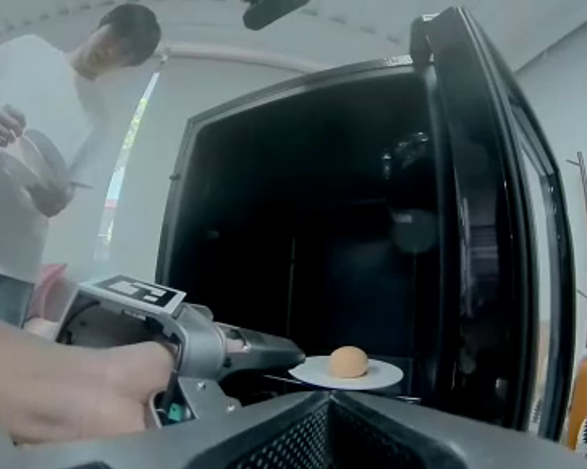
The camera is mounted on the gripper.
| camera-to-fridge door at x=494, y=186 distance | 11.8 cm. |
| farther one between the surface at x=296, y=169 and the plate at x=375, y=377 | The surface at x=296, y=169. |
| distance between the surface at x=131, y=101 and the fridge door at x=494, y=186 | 216.8 cm. |
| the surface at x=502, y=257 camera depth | 10.6 cm. |
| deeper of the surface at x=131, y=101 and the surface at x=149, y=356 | The surface at x=131, y=101. |
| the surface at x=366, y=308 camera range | 46.2 cm. |
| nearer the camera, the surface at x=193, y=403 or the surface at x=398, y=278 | The surface at x=193, y=403. |
